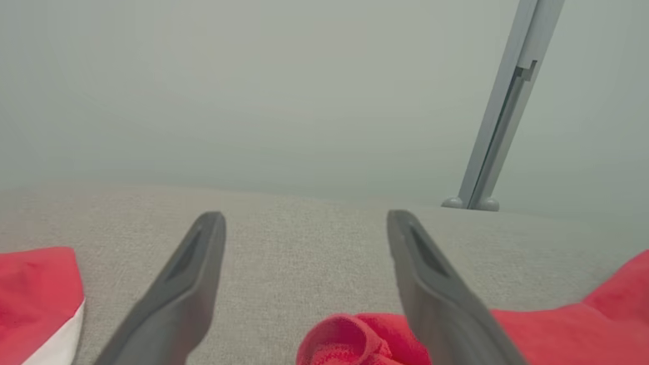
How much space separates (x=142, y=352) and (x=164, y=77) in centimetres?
65.1

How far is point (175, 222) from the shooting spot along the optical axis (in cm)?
38.0

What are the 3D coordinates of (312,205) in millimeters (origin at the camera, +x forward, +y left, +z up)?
(448, 14, -26)

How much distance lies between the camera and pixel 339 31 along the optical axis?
0.638m

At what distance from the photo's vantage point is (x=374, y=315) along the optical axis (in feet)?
0.837

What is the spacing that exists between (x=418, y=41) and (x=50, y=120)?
610 mm

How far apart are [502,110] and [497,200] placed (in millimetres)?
184

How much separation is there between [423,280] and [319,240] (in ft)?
0.977

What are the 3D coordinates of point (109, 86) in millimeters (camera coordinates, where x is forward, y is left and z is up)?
(642, 342, 153)

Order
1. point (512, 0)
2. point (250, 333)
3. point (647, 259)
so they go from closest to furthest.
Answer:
point (250, 333) → point (647, 259) → point (512, 0)

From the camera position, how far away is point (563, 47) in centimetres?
68.3

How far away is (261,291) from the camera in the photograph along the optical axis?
0.300 metres

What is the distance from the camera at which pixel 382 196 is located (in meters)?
0.774

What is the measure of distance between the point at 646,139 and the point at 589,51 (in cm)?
22.3

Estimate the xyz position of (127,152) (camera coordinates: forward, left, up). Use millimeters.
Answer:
(695, 339, 52)

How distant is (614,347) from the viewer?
0.716 ft

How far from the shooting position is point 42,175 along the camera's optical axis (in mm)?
698

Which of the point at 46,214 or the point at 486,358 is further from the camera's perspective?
the point at 46,214

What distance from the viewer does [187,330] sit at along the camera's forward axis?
0.076 meters

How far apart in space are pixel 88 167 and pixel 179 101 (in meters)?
0.208

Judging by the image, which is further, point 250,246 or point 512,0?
point 512,0

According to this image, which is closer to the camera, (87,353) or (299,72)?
(87,353)

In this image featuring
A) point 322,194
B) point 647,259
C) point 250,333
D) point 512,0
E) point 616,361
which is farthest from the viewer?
point 322,194
